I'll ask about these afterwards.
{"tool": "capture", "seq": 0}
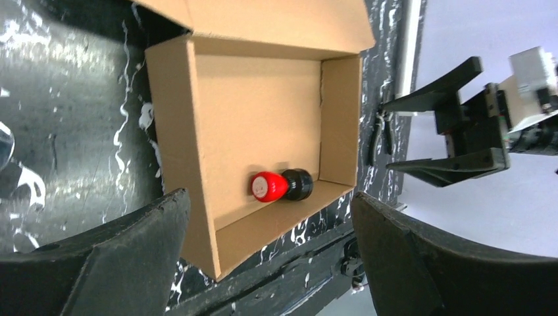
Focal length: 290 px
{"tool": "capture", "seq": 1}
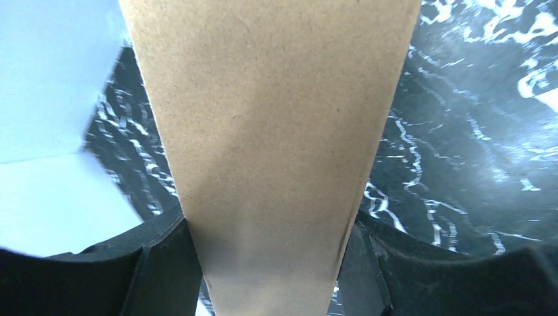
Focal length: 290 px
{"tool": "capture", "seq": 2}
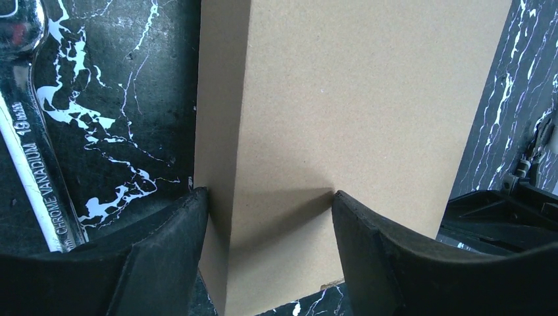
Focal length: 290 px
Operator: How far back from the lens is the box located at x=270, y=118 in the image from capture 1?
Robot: 0.069 metres
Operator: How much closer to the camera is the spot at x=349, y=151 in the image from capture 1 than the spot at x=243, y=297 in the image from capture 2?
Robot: 0.063 metres
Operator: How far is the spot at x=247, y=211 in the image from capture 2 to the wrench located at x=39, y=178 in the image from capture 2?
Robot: 0.098 metres
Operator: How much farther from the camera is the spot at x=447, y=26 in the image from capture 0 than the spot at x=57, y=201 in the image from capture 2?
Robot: 0.614 metres
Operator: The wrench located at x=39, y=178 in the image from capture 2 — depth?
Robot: 0.130 metres
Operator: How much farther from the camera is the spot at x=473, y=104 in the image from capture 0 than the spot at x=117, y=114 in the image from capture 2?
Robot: 0.208 metres
